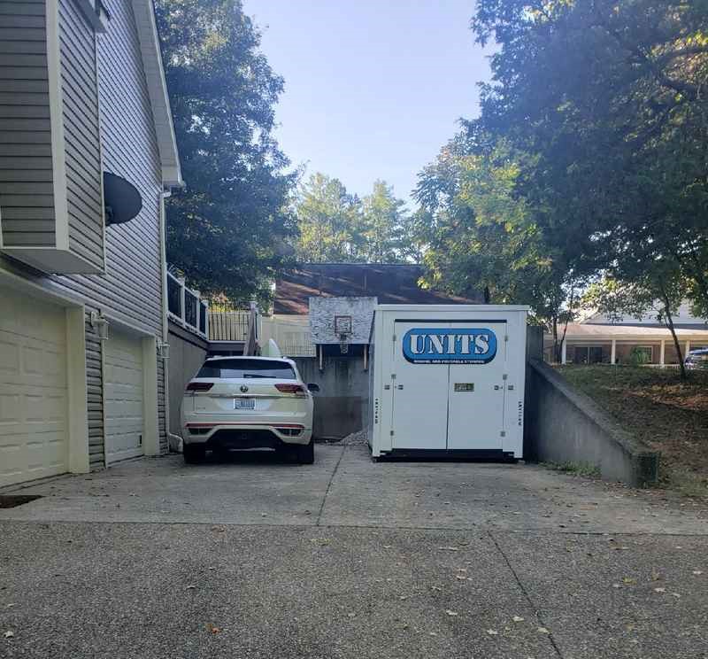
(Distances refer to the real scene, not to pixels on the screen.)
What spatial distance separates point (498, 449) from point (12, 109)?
7735mm

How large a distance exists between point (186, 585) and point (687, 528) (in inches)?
155

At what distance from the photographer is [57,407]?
23.5 feet

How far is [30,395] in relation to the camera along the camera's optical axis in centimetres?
655

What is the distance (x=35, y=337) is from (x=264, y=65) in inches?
664

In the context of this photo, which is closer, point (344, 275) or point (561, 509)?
point (561, 509)

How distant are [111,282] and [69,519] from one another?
4786mm

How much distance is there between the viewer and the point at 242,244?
61.4ft

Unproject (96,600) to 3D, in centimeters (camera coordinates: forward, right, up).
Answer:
(315, -140, -146)

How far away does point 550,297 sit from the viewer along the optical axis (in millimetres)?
17047

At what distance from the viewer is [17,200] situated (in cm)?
584

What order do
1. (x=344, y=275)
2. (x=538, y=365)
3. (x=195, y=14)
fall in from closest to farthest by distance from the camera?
1. (x=538, y=365)
2. (x=195, y=14)
3. (x=344, y=275)

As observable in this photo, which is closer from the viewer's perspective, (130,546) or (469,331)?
(130,546)

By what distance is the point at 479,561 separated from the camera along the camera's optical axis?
385cm

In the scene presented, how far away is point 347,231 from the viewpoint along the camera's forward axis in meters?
45.8

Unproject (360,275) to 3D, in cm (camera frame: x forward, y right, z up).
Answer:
(3080, 35, 288)

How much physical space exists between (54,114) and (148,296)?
5.05m

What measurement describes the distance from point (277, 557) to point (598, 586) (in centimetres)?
200

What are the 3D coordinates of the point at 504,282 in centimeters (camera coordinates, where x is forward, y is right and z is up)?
(1870, 481, 149)

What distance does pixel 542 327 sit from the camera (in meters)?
11.6

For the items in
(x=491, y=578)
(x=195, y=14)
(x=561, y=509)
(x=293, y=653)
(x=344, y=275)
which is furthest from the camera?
(x=344, y=275)

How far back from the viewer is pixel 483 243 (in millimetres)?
20641

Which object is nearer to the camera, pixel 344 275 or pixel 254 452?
pixel 254 452
